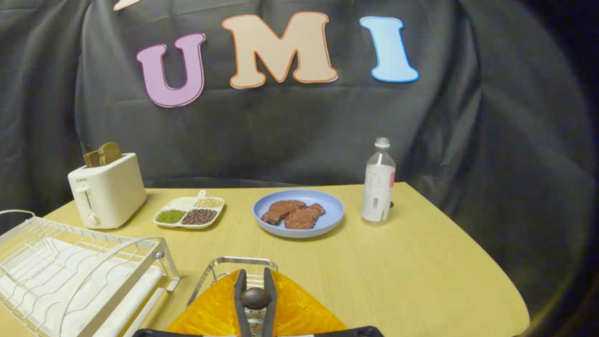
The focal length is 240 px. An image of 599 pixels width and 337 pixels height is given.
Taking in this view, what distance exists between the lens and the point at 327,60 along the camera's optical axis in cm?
67.0

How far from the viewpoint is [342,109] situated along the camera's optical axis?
706 millimetres

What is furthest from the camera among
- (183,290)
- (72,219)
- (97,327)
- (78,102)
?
(78,102)

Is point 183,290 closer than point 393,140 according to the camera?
Yes

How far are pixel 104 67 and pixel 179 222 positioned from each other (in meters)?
0.82

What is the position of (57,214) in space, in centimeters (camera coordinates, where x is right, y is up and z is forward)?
(-76.9, -16.1, 44.2)

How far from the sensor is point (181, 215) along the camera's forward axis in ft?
1.58

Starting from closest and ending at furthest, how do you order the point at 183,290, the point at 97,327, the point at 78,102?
the point at 97,327 < the point at 183,290 < the point at 78,102

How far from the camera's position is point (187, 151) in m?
0.75

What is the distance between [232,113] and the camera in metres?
0.72

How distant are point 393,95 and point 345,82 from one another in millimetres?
159

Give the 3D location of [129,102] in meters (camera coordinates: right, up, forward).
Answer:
(-0.612, 0.298, 0.679)

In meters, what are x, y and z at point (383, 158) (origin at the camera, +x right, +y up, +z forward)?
(0.162, 0.024, 0.433)

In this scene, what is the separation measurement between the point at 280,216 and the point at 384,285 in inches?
10.39

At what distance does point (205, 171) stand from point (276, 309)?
755mm

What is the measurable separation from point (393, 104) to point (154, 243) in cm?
74.3

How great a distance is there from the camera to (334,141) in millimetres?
731

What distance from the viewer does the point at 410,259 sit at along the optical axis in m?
0.35

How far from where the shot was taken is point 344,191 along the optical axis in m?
0.62

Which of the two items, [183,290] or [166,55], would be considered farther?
[166,55]

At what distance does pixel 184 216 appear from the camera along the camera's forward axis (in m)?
0.47

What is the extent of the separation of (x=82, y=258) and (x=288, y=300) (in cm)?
45.9
